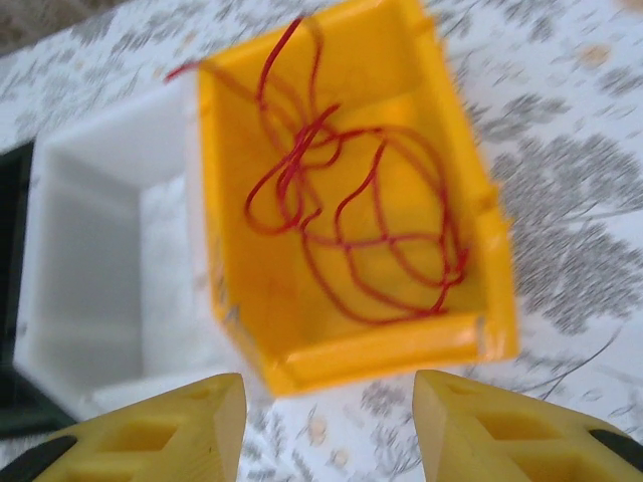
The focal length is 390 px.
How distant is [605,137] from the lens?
0.683ft

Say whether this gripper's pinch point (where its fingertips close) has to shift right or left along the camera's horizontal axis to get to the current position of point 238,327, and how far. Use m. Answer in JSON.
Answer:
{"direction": "left", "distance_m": 0.038}

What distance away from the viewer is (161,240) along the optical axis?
28.7 centimetres

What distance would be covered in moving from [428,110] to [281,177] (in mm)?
95

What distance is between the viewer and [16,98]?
40.5 centimetres

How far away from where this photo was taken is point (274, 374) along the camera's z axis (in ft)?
0.607

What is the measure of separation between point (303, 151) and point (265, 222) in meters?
0.060

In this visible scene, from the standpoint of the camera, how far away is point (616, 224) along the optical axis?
0.196 m

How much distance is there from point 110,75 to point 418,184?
0.312m

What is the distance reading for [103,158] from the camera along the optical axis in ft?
0.839

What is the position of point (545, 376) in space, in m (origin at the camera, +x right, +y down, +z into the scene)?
(0.107, 0.066, 0.189)

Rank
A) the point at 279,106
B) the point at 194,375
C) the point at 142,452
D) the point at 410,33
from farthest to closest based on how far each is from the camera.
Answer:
the point at 279,106 → the point at 194,375 → the point at 410,33 → the point at 142,452

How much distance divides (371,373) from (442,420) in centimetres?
11.5

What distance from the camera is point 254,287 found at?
0.189 m

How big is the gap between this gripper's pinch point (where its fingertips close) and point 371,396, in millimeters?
132

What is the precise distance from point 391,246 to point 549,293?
8.4 cm

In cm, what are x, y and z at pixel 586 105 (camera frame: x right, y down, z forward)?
(14.5, -7.5, 21.5)

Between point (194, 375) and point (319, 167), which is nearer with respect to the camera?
point (194, 375)

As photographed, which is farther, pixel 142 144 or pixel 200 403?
pixel 142 144

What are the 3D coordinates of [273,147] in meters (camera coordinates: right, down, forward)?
(-0.031, -0.058, 0.243)

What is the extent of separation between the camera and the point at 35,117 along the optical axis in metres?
0.385

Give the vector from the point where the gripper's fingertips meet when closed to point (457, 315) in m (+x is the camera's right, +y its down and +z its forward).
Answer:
(0.056, -0.003, 0.076)

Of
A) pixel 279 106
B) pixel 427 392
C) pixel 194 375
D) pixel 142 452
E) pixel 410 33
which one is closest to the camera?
pixel 142 452

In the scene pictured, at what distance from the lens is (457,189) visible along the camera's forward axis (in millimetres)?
172

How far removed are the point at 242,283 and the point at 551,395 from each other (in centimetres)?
15.6

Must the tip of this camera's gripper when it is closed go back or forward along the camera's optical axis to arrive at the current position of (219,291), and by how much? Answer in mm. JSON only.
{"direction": "forward", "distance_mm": 77}

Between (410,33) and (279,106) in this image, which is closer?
(410,33)
